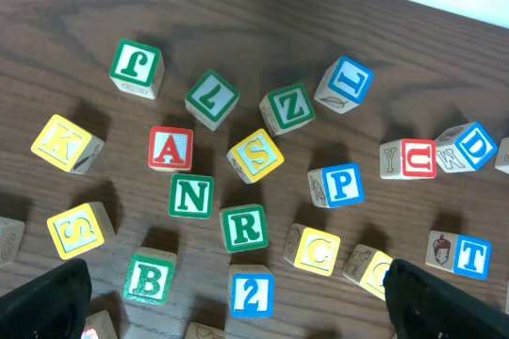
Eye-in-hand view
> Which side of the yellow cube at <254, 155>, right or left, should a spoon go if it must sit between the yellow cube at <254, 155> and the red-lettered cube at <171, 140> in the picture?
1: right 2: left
2
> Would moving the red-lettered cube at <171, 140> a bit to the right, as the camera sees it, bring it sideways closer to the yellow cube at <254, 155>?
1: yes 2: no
1
